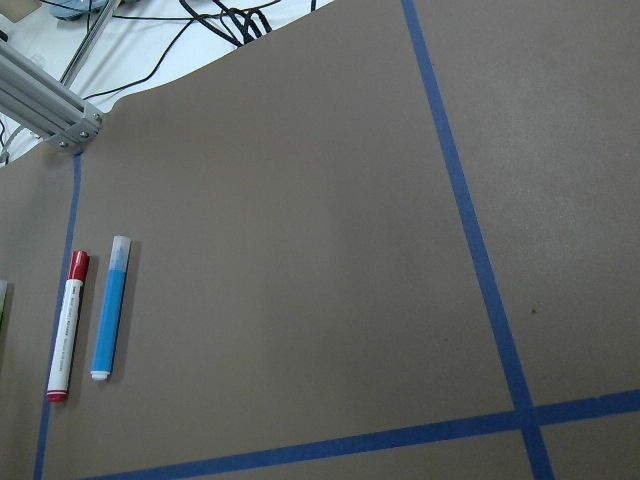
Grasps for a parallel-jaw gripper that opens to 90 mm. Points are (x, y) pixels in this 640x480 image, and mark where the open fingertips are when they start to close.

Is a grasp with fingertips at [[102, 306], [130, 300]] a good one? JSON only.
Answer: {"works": true}

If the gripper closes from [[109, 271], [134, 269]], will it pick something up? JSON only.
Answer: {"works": true}

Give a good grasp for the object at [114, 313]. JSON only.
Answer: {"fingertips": [[100, 292], [136, 291]]}

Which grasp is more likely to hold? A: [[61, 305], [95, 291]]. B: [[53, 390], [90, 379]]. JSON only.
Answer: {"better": "A", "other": "off_balance"}

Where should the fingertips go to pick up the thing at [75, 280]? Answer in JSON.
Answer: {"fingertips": [[55, 325], [94, 312]]}

